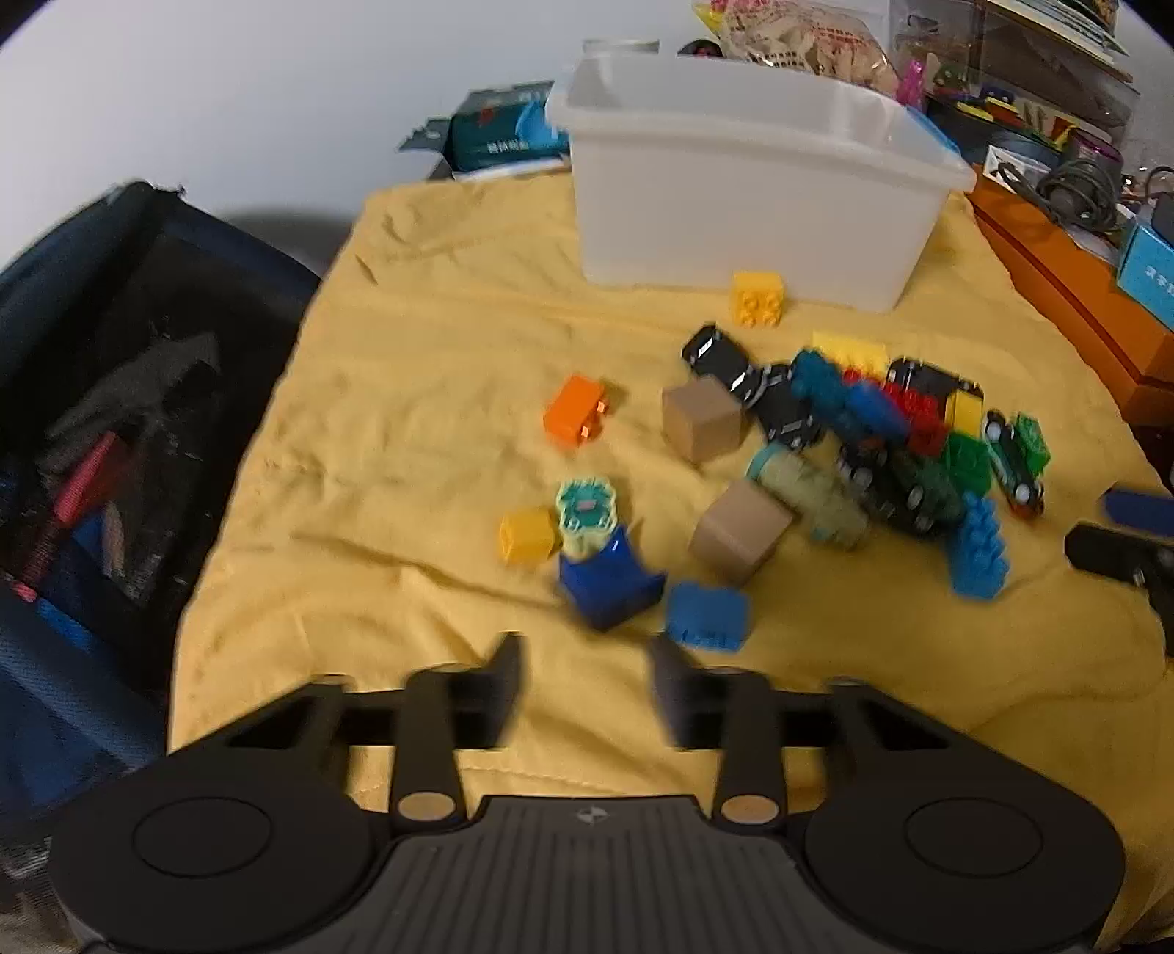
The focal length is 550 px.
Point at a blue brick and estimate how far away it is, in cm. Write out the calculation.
Location: (709, 616)
Endpoints: (665, 610), (750, 624)
Apparent span = sqrt((750 - 665)^2 + (624 - 610)^2) = 86 px
Actual span ≈ 3.5 cm
Depth = focal length * actual span / apparent span = 550 * 3.5 / 86 = 22.4 cm
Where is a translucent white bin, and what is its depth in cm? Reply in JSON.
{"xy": [741, 185], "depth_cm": 27.3}
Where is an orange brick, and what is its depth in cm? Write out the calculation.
Location: (577, 408)
Endpoints: (561, 448), (589, 378)
Apparent span = sqrt((589 - 561)^2 + (448 - 378)^2) = 75 px
Actual span ≈ 3.9 cm
Depth = focal length * actual span / apparent span = 550 * 3.9 / 75 = 28.6 cm
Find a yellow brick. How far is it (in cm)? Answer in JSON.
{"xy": [756, 298], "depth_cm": 32.1}
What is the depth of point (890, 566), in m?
0.23
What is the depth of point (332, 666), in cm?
20.6
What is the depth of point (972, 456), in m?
0.24
